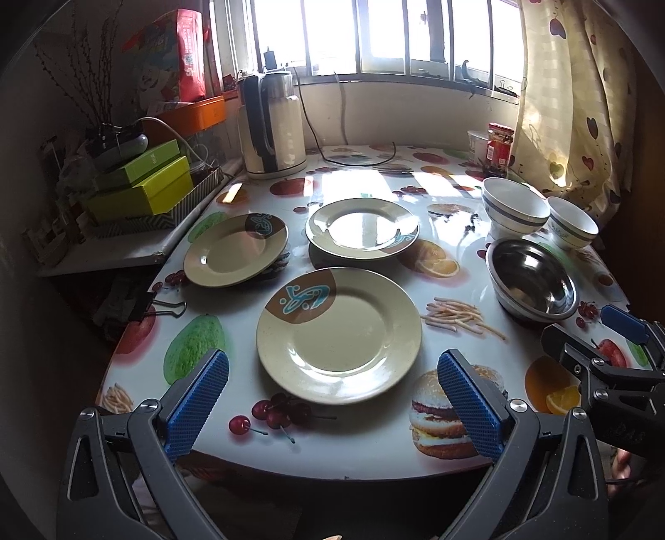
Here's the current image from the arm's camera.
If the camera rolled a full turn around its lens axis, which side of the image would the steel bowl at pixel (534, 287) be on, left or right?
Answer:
right
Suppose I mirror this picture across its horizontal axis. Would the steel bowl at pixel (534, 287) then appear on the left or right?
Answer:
right
